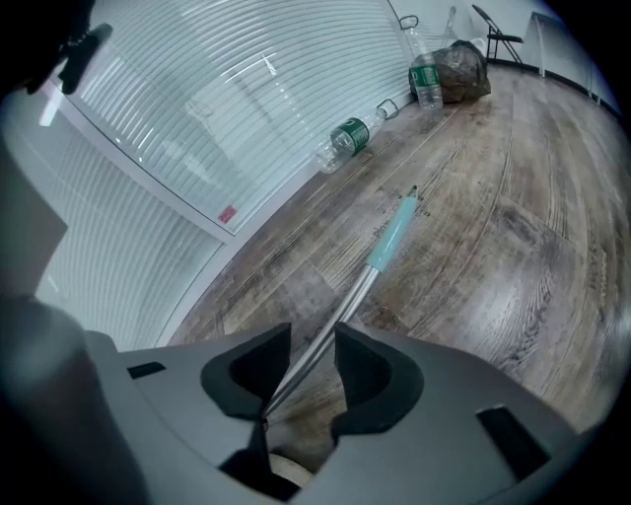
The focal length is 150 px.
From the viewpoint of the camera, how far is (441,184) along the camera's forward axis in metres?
0.21

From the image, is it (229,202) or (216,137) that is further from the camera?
(229,202)

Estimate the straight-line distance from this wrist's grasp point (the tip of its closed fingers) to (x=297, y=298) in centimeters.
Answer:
15.6

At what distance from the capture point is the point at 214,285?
42.3cm

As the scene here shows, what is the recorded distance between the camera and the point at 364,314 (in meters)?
0.19

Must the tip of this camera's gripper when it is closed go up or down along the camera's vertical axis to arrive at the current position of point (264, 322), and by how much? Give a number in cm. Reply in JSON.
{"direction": "down", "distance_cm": 8.8}

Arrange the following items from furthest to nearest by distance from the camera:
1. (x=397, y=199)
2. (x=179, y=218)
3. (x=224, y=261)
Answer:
(x=224, y=261) → (x=179, y=218) → (x=397, y=199)

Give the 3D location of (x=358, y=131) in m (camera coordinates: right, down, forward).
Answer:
(0.117, -0.320, 0.332)

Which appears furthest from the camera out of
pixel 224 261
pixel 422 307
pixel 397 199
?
pixel 224 261

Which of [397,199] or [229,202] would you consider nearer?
[397,199]

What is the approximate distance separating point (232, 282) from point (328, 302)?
29.6cm

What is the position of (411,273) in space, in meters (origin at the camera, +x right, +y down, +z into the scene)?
(0.133, 0.033, 0.183)

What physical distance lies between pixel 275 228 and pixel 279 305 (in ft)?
0.69

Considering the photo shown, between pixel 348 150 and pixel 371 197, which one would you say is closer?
pixel 371 197

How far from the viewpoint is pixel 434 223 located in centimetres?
19.4

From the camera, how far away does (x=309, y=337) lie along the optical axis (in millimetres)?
212

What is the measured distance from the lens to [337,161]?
0.38m

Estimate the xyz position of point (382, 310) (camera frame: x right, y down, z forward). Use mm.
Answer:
(89, 81, 181)

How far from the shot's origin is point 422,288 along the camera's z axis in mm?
167

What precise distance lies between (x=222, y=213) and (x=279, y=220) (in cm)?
16.7

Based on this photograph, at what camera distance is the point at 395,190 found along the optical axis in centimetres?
25.9

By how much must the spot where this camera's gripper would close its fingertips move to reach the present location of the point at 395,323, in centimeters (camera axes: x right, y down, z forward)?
(11.0, 4.0, 5.9)

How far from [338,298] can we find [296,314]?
81 millimetres

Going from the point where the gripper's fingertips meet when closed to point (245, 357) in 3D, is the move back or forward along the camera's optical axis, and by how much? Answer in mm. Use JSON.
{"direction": "back", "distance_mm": 50}

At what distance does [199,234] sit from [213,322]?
0.840ft

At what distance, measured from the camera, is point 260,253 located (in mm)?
373

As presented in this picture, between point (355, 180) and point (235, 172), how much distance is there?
314 mm
